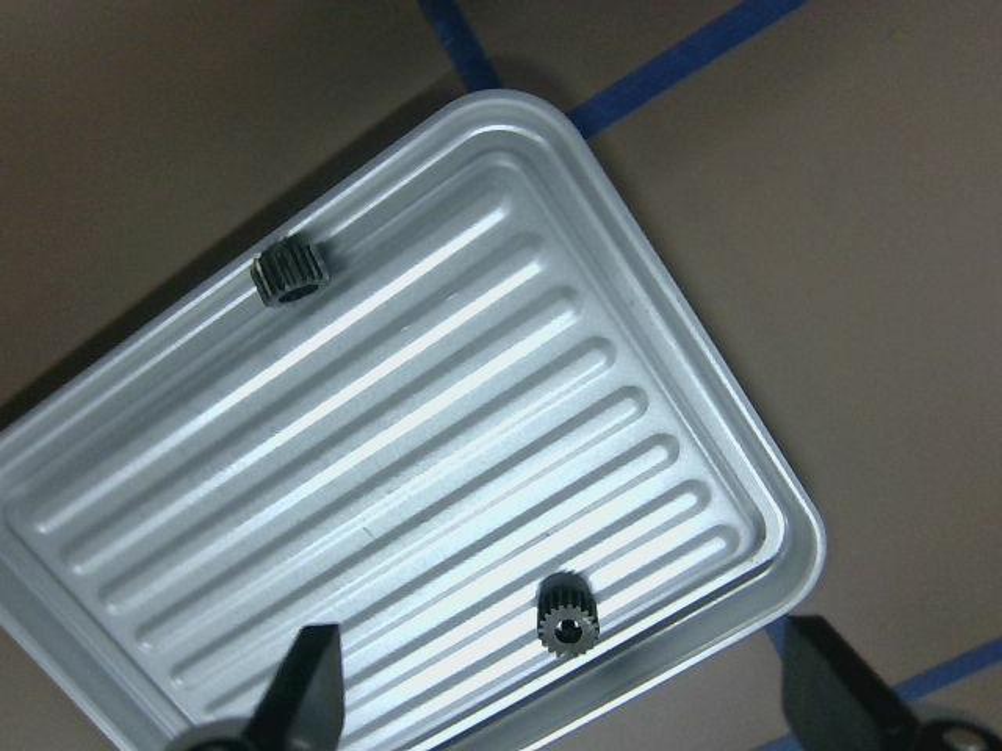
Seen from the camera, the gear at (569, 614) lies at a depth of 250 mm.
